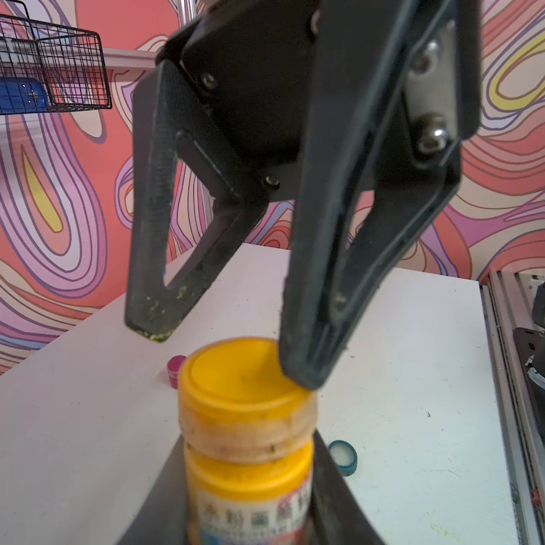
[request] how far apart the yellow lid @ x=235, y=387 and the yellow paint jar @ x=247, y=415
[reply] 0.7cm
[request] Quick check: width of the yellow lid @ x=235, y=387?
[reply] 3.1cm
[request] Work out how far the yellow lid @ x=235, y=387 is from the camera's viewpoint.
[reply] 6.9cm
